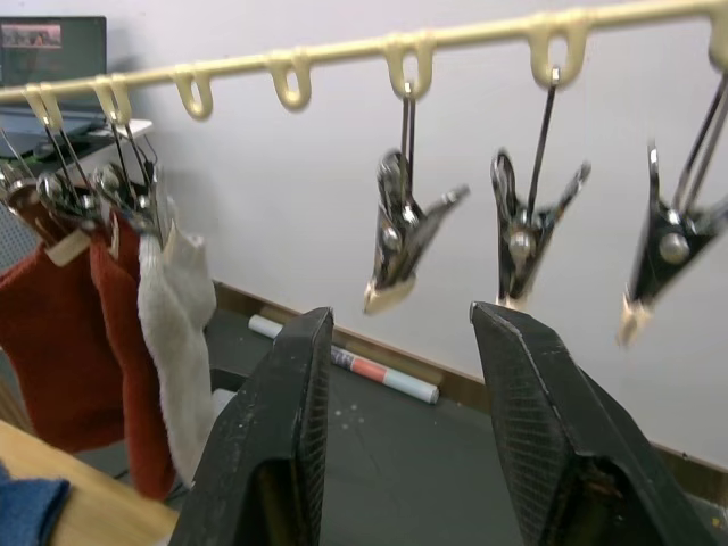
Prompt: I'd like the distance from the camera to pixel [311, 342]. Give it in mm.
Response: approximately 80 millimeters

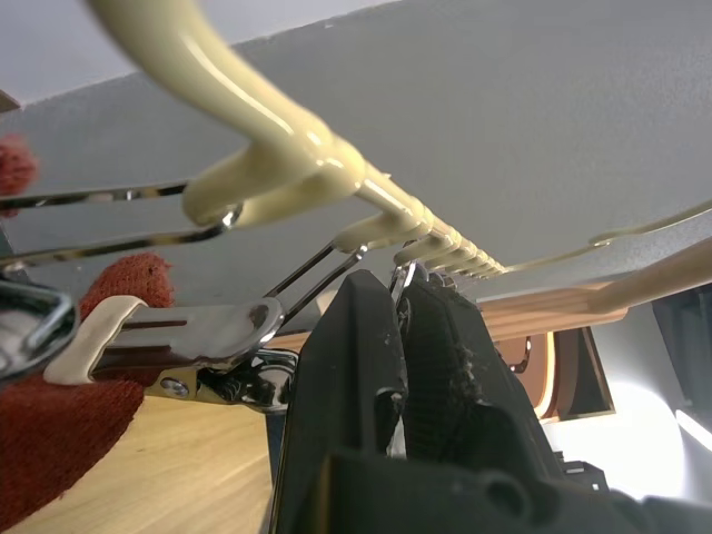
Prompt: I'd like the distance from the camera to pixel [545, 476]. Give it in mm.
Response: approximately 59 millimeters

